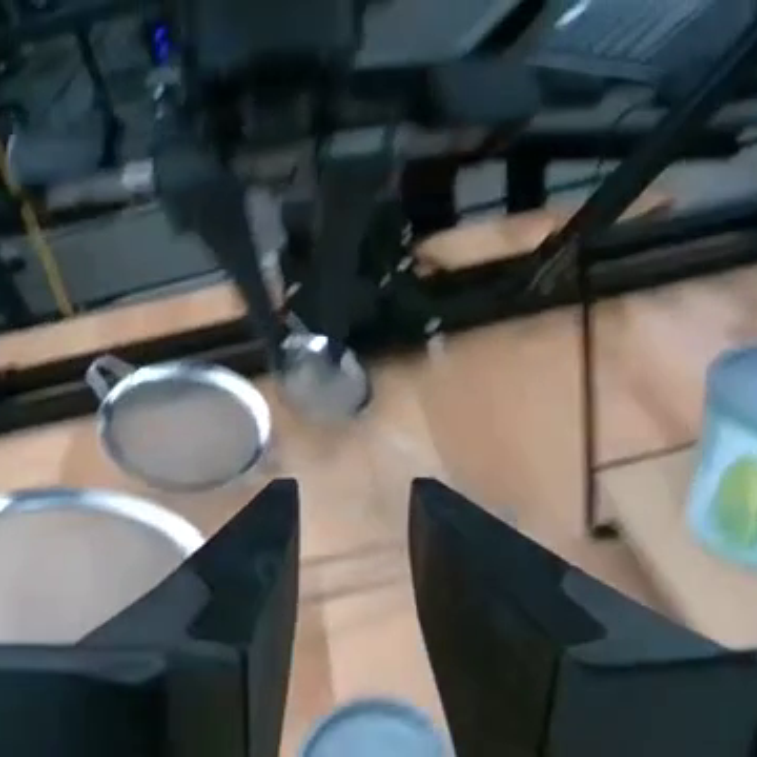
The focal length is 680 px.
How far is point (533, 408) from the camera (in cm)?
48.2
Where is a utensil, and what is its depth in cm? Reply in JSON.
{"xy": [186, 419], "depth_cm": 49.5}
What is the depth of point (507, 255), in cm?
62.5
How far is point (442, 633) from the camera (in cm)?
8.8
